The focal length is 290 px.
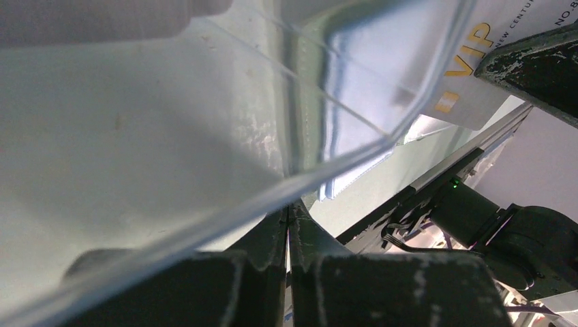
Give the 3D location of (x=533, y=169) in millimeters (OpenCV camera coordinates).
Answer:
(464, 12, 555)

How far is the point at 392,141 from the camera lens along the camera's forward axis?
19.3 cm

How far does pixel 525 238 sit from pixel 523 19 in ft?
0.819

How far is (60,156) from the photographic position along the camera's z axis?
0.071 metres

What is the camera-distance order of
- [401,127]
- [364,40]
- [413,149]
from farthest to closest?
[413,149], [401,127], [364,40]

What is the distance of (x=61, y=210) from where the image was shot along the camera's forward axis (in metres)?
0.079

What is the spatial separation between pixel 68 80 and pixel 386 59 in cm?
12.0

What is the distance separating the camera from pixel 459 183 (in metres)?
0.358

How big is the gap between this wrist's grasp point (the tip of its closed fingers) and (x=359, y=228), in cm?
13.8

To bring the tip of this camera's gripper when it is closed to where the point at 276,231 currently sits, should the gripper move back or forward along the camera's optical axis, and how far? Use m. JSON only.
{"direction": "back", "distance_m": 0.054}

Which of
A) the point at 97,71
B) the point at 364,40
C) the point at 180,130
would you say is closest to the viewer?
the point at 97,71

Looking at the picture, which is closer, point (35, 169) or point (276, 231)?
point (35, 169)

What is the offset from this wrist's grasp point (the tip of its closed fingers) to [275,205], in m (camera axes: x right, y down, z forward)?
(-0.006, 0.002, -0.002)

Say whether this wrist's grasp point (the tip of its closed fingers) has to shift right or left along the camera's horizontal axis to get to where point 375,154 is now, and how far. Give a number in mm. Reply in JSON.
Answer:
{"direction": "right", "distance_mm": 56}

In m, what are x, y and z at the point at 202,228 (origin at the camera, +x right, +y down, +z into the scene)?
(-0.037, 0.027, 0.122)

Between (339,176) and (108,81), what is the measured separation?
5.19 inches

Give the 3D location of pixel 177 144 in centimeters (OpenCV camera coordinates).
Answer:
(-3.5, -0.6, 9.1)

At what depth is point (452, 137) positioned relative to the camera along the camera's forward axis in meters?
0.295

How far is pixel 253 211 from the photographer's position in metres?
0.138

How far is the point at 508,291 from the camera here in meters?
0.301

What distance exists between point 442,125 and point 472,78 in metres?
0.101

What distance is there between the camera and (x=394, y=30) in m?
0.126

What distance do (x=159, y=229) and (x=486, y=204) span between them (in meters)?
0.356

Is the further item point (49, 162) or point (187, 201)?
point (187, 201)

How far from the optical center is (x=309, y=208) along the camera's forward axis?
0.178 meters

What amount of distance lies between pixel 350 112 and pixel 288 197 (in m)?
0.053

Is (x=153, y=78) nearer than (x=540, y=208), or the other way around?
(x=153, y=78)
